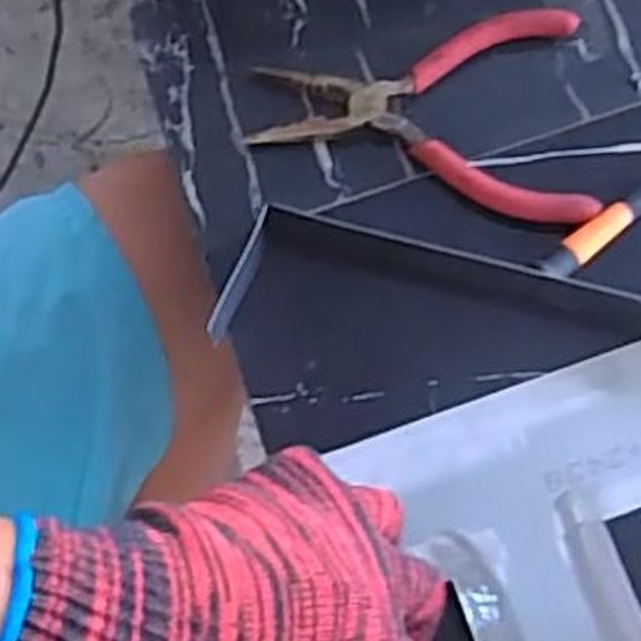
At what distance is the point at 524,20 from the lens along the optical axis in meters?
0.448

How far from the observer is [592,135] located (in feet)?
1.450

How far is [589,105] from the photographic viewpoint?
0.446 metres

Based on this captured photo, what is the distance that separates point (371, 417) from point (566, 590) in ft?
0.311

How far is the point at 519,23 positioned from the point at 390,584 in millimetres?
247

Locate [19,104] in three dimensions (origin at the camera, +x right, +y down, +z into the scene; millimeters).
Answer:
(-319, -231, 1098)

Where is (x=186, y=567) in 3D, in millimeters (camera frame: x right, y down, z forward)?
(-39, 71, 319)

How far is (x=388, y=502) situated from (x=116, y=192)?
22.8cm

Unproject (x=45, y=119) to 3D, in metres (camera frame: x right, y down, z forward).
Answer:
(-0.291, -0.215, 1.101)

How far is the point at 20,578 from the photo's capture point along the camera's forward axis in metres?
0.301

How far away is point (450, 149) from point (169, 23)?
0.142m

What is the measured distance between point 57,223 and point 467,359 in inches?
8.38

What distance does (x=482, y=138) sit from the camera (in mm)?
441

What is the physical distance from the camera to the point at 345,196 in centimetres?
43.6

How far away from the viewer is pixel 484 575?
0.393 meters

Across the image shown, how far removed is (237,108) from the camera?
44.9 cm

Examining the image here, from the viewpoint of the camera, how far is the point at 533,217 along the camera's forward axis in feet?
1.397
